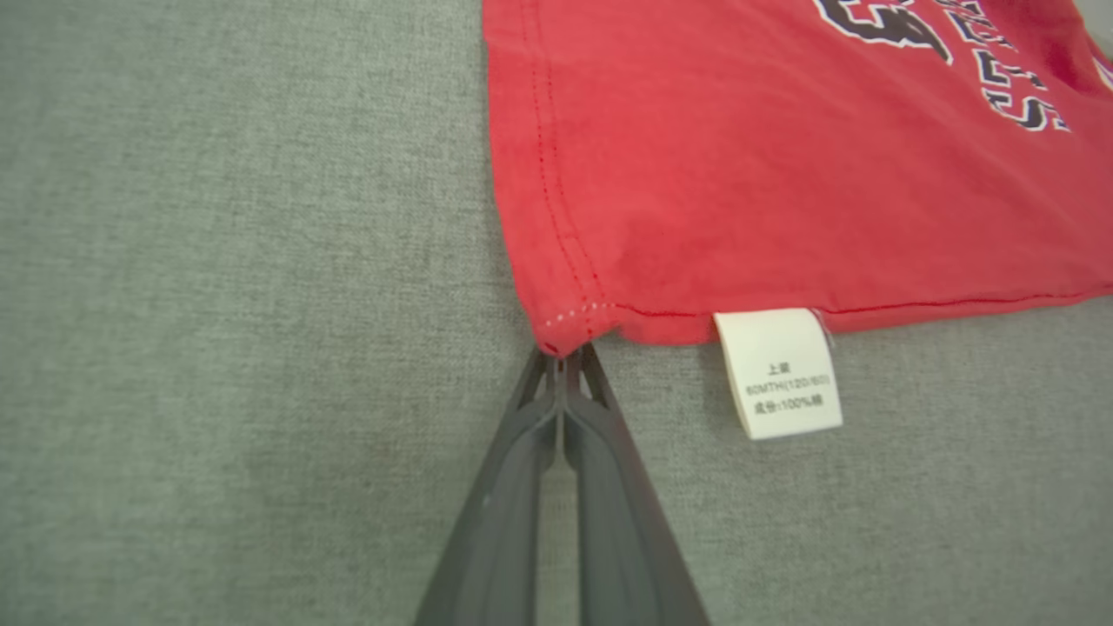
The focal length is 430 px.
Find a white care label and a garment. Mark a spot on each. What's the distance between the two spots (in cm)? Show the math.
White care label: pixel (775, 340), depth ≈ 10.1 cm
Garment: pixel (832, 157), depth ≈ 13.8 cm
Difference across the image ≈ 6.9 cm
Depth difference = 13.8 - 10.1 = 3.7 cm
Total distance = √(difference across the image² + depth difference²) = √(6.9² + 3.7²) = 7.8 cm
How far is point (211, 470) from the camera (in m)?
0.081
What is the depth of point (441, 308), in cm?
9.7
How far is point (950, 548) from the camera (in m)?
0.112
